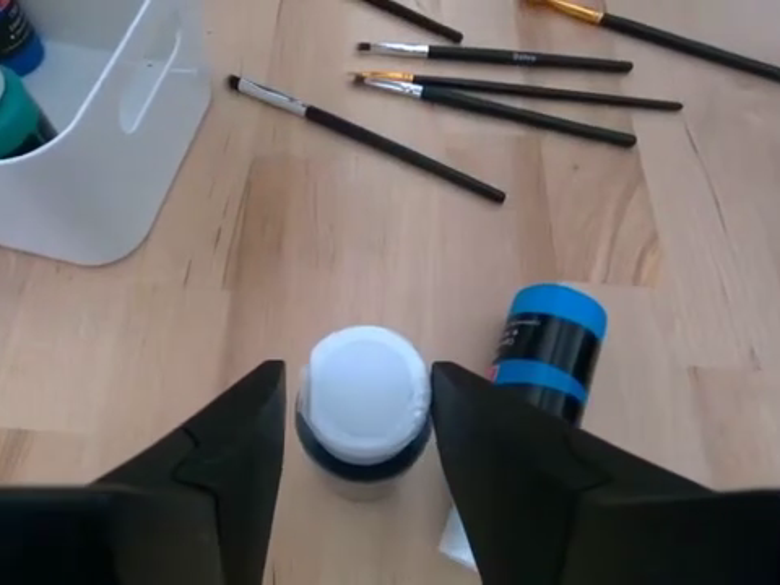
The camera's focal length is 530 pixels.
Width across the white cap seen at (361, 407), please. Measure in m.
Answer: about 0.025 metres
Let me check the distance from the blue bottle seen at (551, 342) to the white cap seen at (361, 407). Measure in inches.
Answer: about 4.1 inches
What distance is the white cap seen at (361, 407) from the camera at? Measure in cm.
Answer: about 10.1 centimetres
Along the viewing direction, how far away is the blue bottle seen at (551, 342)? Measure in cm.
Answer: about 17.6 centimetres
